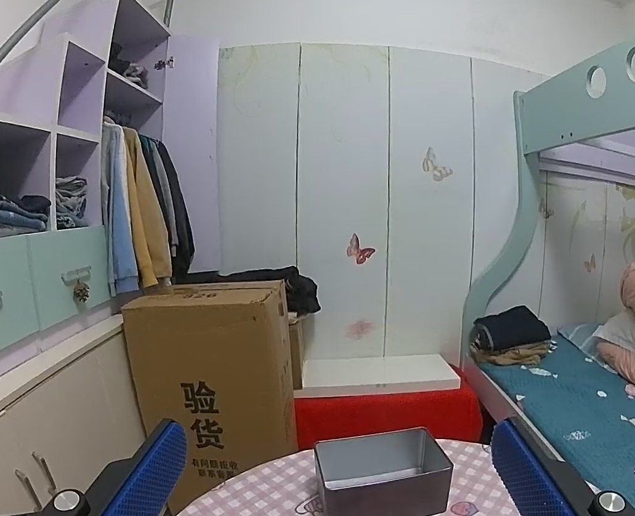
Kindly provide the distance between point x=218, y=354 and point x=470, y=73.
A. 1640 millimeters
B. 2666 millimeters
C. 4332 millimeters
A.

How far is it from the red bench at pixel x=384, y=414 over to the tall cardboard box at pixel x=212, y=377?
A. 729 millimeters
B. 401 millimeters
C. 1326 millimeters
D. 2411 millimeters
A.

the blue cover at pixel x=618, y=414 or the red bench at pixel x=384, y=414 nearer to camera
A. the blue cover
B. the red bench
A.

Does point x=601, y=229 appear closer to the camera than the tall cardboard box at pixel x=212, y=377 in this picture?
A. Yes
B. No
B.

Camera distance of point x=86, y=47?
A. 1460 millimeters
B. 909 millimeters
B.

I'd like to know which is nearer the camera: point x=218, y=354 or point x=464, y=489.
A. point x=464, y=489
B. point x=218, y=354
A.

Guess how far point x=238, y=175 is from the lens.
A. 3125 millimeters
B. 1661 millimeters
B.

